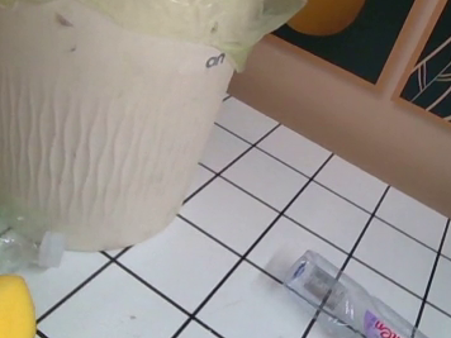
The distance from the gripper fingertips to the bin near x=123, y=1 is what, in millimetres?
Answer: 294 mm
